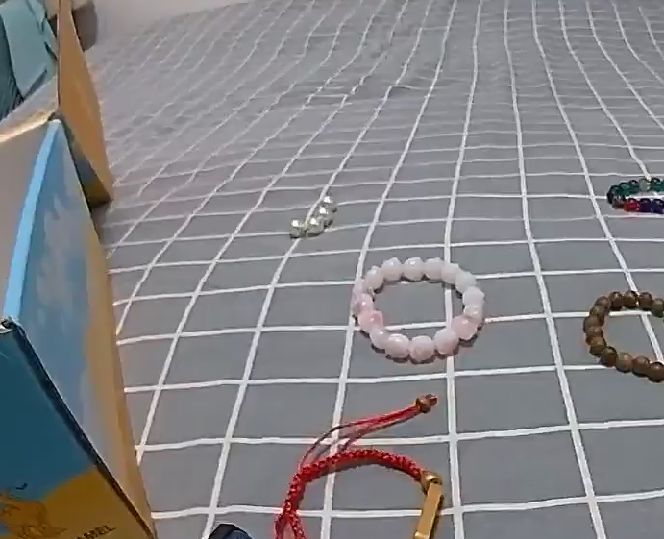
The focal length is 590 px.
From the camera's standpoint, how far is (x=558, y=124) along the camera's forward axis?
0.545 m

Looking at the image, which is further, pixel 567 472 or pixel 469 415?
pixel 469 415

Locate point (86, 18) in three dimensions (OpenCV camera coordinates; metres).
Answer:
(-0.669, -0.654, 1.349)

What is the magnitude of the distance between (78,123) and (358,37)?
26.59 inches

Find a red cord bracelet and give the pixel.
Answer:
(362, 507)

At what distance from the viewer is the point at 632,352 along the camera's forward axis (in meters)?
0.249

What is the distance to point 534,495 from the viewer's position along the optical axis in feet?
0.643

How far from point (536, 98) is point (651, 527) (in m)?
0.565

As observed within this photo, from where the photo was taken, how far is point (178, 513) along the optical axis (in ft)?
0.749

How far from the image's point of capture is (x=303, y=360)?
289mm

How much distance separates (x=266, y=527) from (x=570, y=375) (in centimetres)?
14.7

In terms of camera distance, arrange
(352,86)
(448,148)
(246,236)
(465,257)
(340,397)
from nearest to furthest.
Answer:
(340,397) < (465,257) < (246,236) < (448,148) < (352,86)

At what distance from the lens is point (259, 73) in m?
0.903

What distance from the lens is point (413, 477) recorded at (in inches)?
8.50

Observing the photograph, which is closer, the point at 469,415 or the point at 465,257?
the point at 469,415

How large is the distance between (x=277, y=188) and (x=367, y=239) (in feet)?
0.436

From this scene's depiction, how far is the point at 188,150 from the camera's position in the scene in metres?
0.635

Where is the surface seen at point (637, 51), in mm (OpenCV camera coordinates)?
(447, -362, 794)
